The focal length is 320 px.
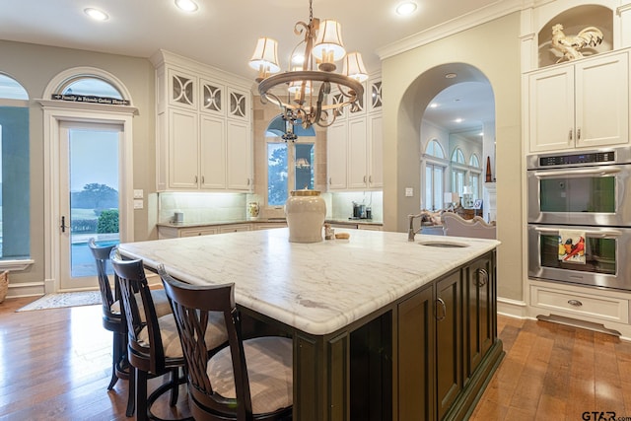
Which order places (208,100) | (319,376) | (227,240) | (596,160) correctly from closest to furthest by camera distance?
(319,376) → (227,240) → (596,160) → (208,100)

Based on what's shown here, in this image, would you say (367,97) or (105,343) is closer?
(105,343)

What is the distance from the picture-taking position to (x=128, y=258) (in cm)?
183

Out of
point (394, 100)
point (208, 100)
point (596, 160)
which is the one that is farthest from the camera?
point (208, 100)

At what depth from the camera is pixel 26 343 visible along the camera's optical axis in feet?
8.70

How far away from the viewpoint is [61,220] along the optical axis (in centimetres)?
418

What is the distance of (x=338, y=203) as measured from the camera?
5.86m

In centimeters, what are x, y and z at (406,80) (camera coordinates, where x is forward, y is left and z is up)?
(399, -115, 164)

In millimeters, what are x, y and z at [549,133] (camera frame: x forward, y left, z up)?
(2967, -2191, 719)

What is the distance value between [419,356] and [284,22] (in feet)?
12.0

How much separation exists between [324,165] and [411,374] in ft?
15.2

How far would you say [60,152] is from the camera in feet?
13.7

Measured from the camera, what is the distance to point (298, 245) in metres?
2.03

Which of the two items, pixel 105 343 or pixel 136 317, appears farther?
pixel 105 343

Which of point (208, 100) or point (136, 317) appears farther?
point (208, 100)

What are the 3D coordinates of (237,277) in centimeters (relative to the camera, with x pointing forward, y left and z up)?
(120, 30, -25)

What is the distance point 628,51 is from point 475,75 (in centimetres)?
132

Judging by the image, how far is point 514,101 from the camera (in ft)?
10.4

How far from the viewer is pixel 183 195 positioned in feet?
16.2

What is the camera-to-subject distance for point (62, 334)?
283 centimetres

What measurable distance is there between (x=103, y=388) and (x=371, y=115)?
4388 mm

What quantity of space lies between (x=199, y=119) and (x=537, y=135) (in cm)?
425

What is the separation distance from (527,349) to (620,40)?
2.68m
